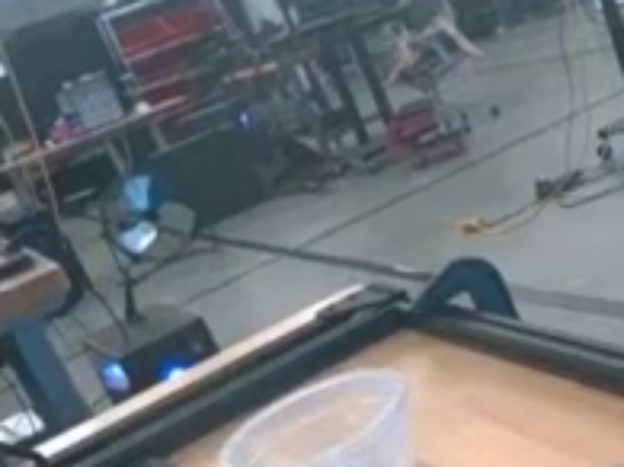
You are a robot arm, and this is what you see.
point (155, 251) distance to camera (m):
4.70
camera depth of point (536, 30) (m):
4.77
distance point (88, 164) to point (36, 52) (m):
0.47
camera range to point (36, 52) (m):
4.63
